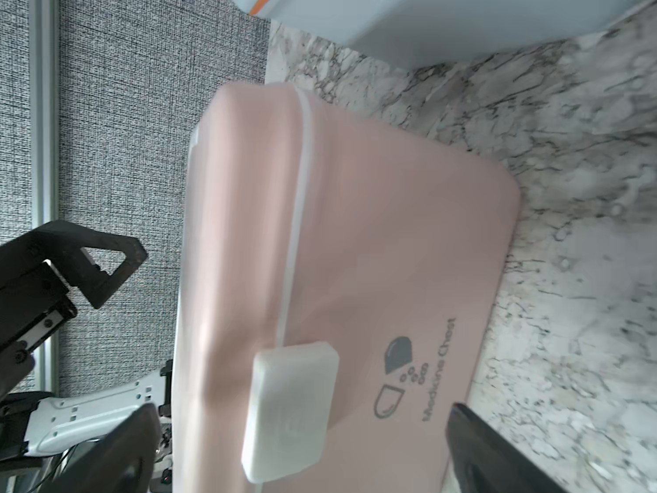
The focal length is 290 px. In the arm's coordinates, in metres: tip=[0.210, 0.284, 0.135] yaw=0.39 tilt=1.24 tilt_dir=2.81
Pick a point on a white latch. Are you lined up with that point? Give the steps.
White latch: pixel (289, 413)
Going straight down, the gripper lands at: (535, 391)
Error right in the picture ≈ -0.013 m
Error up in the picture ≈ 0.000 m
Picture right, in the arm's axes = (cos(yaw), sin(yaw)) = (cos(0.39), sin(0.39)) = (0.925, 0.380)
Picture up, in the arm's axes = (-sin(yaw), cos(yaw)) = (-0.380, 0.925)
Move = error right × picture right + error up × picture up = -0.013 × (0.925, 0.380) + 0.000 × (-0.380, 0.925) = (-0.012, -0.005) m
New position = tip + move = (0.210, 0.284) + (-0.012, -0.005) = (0.198, 0.279) m
Distance to move = √((-0.012)² + (-0.005)²) = 0.013 m
Lined up (within 0.02 m)? 0.013 < 0.02, so yes
